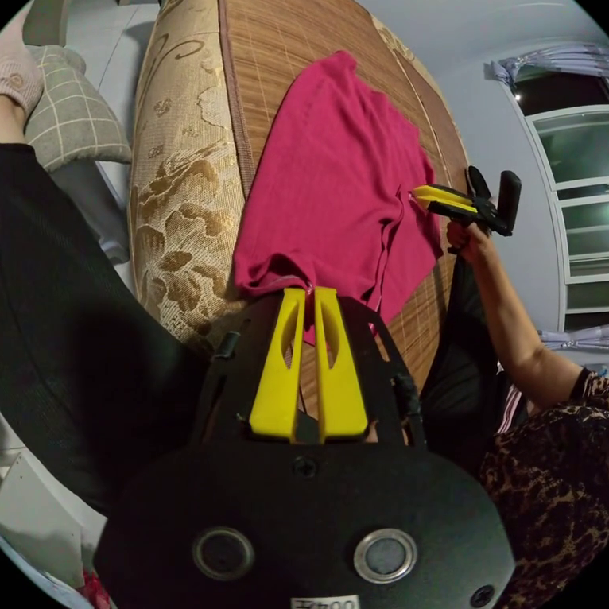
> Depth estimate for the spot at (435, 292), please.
The spot at (435, 292) sits about 76.1 cm away.
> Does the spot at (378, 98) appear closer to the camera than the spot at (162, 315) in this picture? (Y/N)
N.
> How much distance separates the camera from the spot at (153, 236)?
Depth: 28.5 cm.
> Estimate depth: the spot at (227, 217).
It's roughly 29.3 cm from the lens.
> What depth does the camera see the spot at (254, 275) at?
The depth is 29.5 cm.
